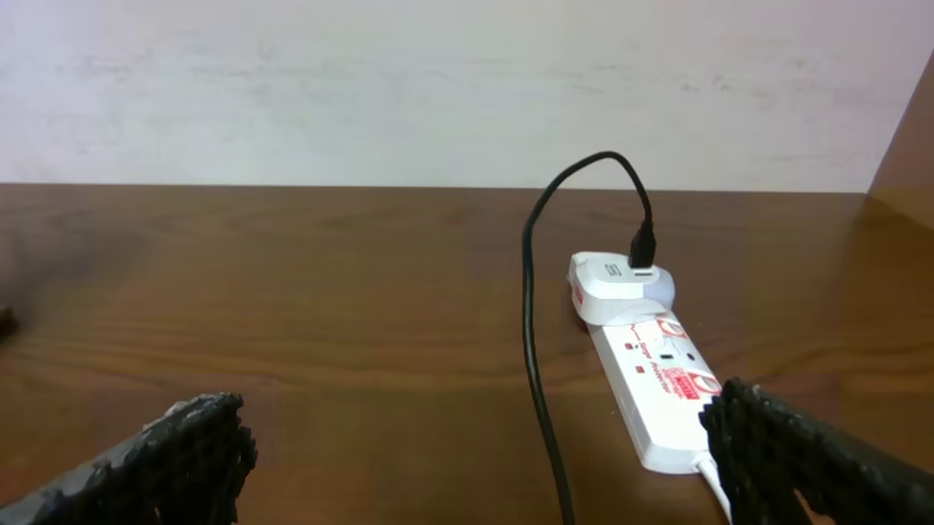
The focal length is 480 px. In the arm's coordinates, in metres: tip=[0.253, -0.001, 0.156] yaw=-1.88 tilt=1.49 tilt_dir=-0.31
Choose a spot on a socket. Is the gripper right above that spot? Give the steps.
Socket: pixel (657, 371)
Going straight down, the gripper lands: below the picture
Error right in the picture ≈ 0.125 m
Error up in the picture ≈ 0.167 m
Picture right, in the arm's axes = (cos(yaw), sin(yaw)) = (cos(-1.88), sin(-1.88)) = (-0.304, -0.953)
Picture up, in the arm's axes = (-sin(yaw), cos(yaw)) = (0.953, -0.304)
Move = error right * picture right + error up * picture up = 0.125 * (-0.304, -0.953) + 0.167 * (0.953, -0.304) = (0.121, -0.170) m
Target = tip + move = (0.253, -0.001) + (0.121, -0.170) = (0.374, -0.171) m
Length of the move = sqrt(0.121^2 + (-0.170)^2) = 0.209 m
Lined up (within 0.02 m)? 0.209 >= 0.02, so no
